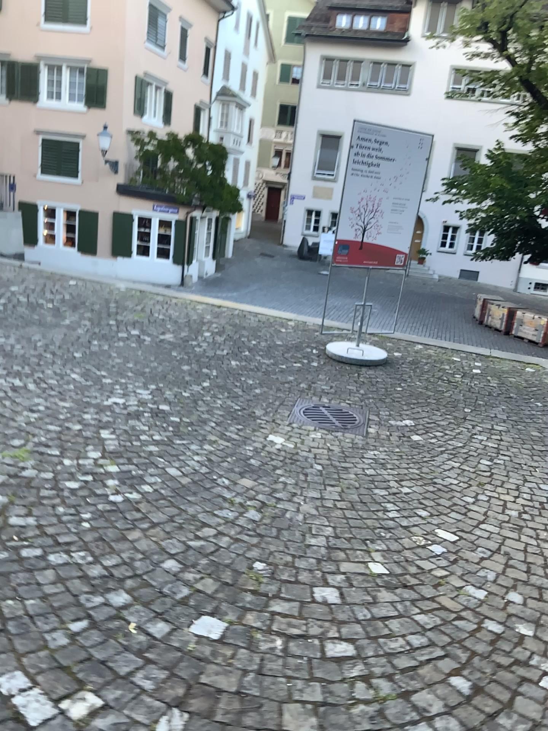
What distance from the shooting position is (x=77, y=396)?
161 inches

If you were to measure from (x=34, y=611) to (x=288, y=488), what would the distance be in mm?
1506

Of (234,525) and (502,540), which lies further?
(502,540)

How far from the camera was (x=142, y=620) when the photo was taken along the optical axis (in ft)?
6.43

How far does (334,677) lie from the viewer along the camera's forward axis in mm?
1834

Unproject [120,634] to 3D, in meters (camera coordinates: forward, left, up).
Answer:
(1.87, 0.47, -0.84)

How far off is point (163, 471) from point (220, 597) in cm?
108

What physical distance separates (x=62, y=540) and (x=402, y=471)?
2.03 meters

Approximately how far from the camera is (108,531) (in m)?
2.46

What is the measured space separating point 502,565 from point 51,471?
2082 millimetres

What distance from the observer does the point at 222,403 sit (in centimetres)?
445

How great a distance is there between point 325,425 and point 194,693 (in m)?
2.69

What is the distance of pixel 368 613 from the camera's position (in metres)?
2.16

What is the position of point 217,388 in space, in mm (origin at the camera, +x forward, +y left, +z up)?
(4758, 434, -239)

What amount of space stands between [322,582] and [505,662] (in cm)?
67

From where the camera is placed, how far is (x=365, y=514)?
2984 mm

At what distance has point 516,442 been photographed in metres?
4.35

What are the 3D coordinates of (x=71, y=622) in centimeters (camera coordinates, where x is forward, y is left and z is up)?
(189, 62, -81)

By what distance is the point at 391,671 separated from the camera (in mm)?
1883
